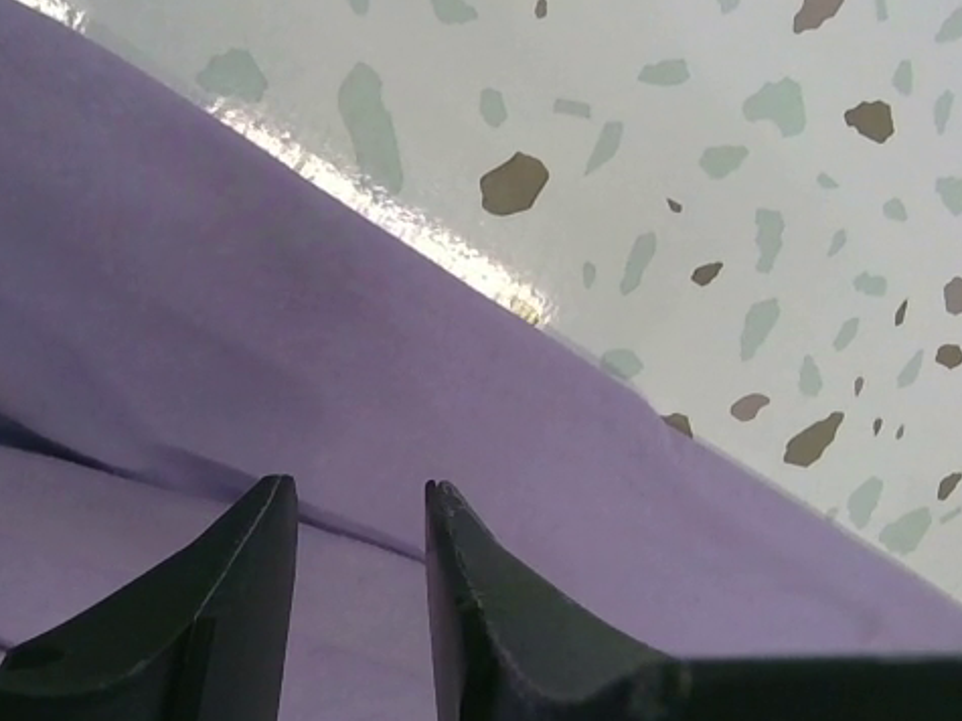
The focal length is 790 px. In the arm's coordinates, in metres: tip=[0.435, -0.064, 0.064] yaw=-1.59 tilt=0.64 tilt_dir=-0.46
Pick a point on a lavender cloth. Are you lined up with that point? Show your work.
Lavender cloth: at (9, 246)
Going straight down, the gripper lands at: (302, 407)
Gap right in the picture ~ -0.062 m
Gap up in the picture ~ 0.042 m
Picture right, in the arm's axes = (cos(yaw), sin(yaw)) = (cos(-1.59), sin(-1.59)) = (-0.019, -1.000)
Picture up, in the arm's axes = (-sin(yaw), cos(yaw)) = (1.000, -0.019)
Move = gap right * picture right + gap up * picture up = -0.062 * (-0.019, -1.000) + 0.042 * (1.000, -0.019) = (0.043, 0.061) m
New position = tip + move = (0.435, -0.064) + (0.043, 0.061) = (0.478, -0.003) m
Distance to move = sqrt(0.043**2 + 0.061**2) = 0.075 m
Lined up (within 0.02 m)? 0.075 >= 0.02, so no
